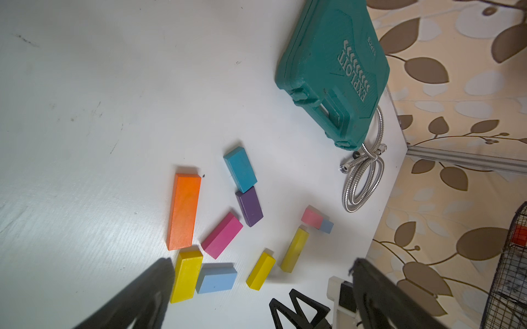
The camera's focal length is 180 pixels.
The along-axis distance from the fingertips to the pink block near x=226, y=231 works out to 14.0 cm.
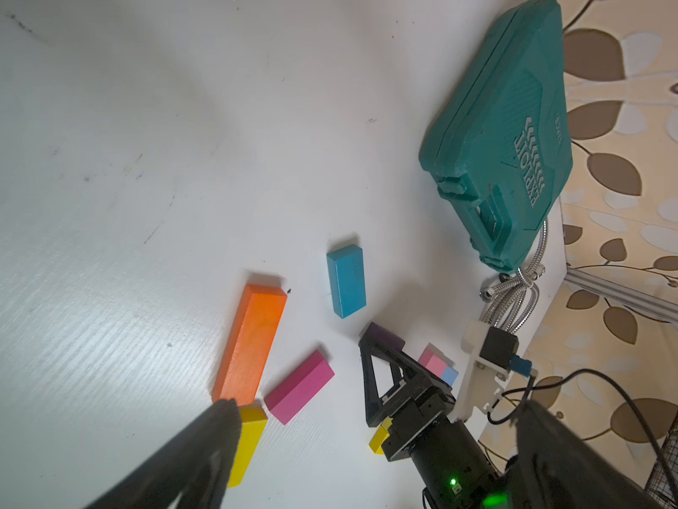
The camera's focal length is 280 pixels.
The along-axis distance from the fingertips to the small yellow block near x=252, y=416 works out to 9.2 cm.
